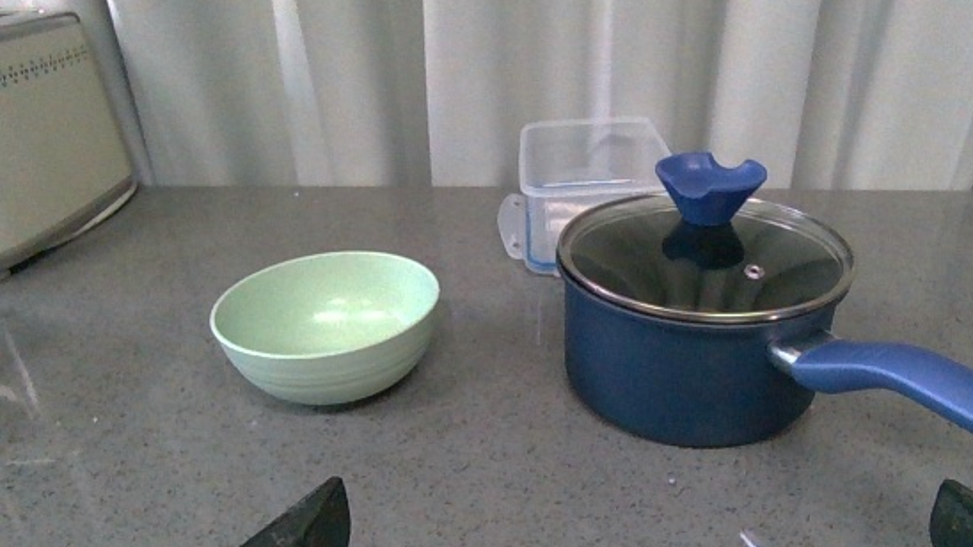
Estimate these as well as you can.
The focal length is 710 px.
Looking at the green bowl at (329, 325), how wide is it (inches)? Digits only. -> 5.0
